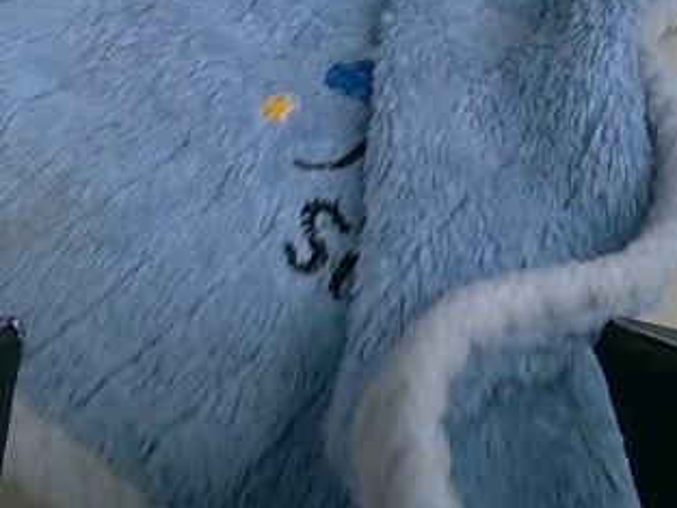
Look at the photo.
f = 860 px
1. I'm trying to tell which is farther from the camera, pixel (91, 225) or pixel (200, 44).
Pixel (200, 44)
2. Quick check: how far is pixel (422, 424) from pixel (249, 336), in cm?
3.7 cm
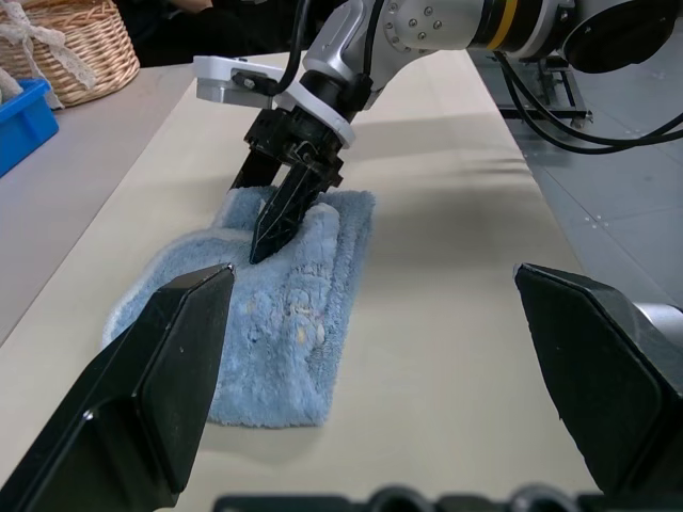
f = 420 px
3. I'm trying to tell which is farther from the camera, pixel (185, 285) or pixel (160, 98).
Pixel (160, 98)
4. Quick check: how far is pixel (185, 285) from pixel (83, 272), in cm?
28.9 cm
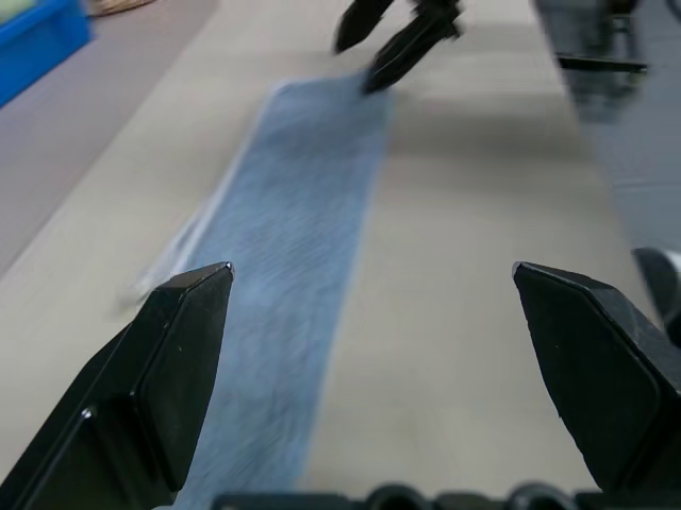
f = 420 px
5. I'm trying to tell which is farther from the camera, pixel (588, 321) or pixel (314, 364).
Pixel (314, 364)
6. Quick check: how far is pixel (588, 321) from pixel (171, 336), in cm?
7.2 cm
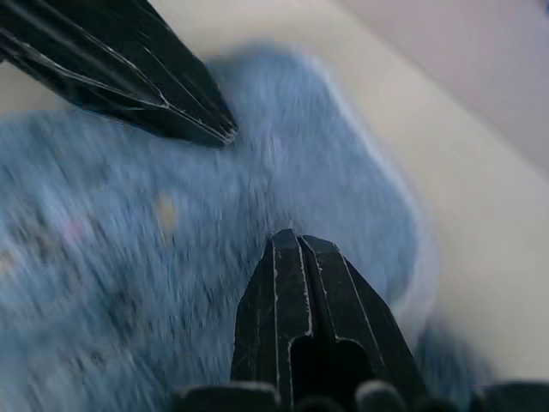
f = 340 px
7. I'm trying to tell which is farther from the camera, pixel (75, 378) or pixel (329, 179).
Pixel (329, 179)
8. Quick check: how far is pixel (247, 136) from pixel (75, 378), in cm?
8.2 cm
